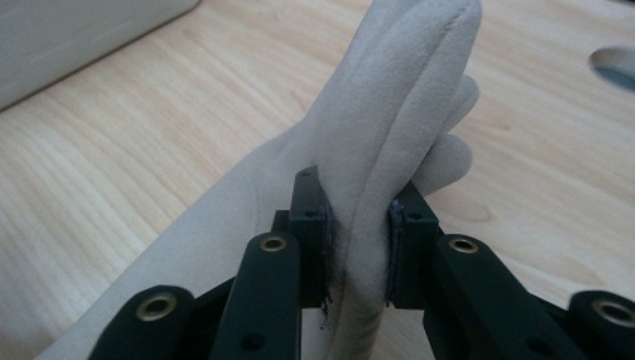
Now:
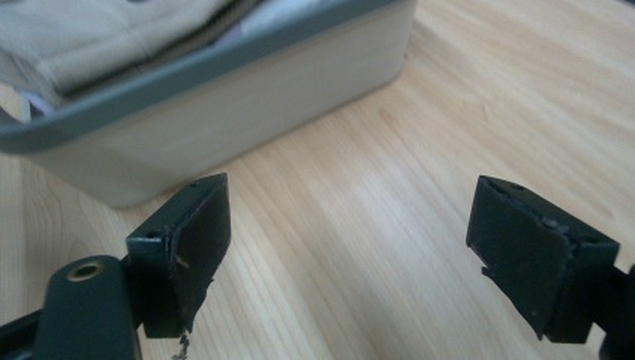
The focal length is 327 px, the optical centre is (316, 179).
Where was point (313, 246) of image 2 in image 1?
[122, 142]
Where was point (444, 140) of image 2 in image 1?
[241, 41]
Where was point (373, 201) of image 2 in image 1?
[179, 96]
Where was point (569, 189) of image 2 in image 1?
[343, 54]
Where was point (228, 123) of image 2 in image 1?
out of view
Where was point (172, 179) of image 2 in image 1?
out of view
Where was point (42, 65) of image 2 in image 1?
out of view
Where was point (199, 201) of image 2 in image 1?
on the gripper
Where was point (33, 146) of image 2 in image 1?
out of view
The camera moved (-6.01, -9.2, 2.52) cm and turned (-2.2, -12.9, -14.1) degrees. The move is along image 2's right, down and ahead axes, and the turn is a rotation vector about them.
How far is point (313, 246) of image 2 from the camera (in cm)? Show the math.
Match in image 1: (122, 142)
Lens distortion: small
Without the rotation = (122, 142) rotated by (2.2, 12.9, 14.1) degrees = (224, 100)
Disparity in y = 100 - 246 = -146 px
Pixels from centre = 100 - 179 = -79 px
Depth = (focal length * move down - pixels from centre * move ahead) / disparity = (327 * (-9.2) - (-79) * 2.52) / (-146) = (-3008.4 - (-199.08)) / (-146) = -2809.32 / (-146) = 19.2 cm
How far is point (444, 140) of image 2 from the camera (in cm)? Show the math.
Match in image 1: (241, 41)
Lens distortion: small
Without the rotation = (241, 41) rotated by (2.2, 12.9, 14.1) degrees = (352, 23)
Disparity in y = 23 - 140 = -117 px
Pixels from centre = 23 - 179 = -156 px
Depth = (focal length * move down - pixels from centre * move ahead) / disparity = (327 * (-9.2) - (-156) * 2.52) / (-117) = (-3008.4 - (-393.12)) / (-117) = -2615.28 / (-117) = 22.4 cm
